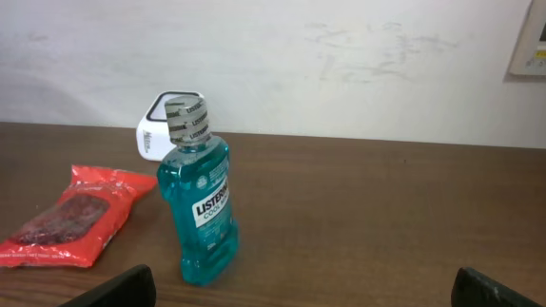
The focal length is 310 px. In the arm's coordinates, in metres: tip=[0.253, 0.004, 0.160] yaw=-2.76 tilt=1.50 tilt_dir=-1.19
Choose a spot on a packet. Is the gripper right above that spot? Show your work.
Packet: at (62, 239)
Spot straight below the gripper: below the image
Offset right in the image ≈ -0.240 m
Offset up in the image ≈ 0.168 m
Image right, in the arm's axes = (cos(yaw), sin(yaw)) = (cos(-2.76), sin(-2.76)) = (-0.928, -0.372)
Image up, in the arm's axes = (-sin(yaw), cos(yaw)) = (0.372, -0.928)
Move = offset right * image right + offset up * image up = -0.240 * (-0.928, -0.372) + 0.168 * (0.372, -0.928) = (0.285, -0.067) m
Goal = tip + move = (0.253, 0.004) + (0.285, -0.067) = (0.538, -0.063) m
Length of the move = sqrt(0.285^2 + (-0.067)^2) = 0.293 m
Lined up (within 0.02 m)? 0.293 >= 0.02, so no
